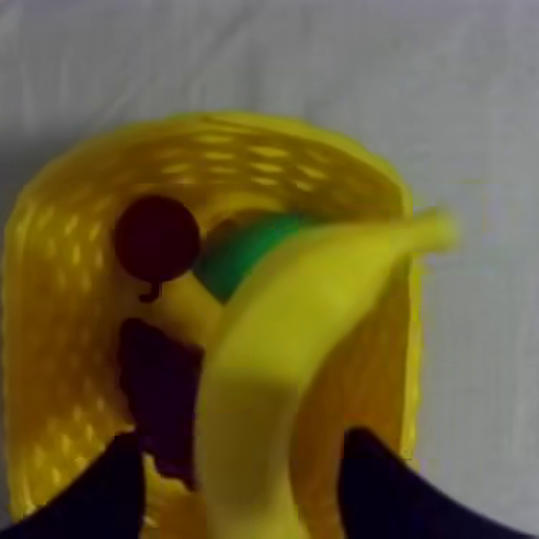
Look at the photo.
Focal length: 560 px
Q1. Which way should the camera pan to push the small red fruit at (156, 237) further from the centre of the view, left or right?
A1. right

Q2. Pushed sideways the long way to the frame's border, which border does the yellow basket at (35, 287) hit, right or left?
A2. right

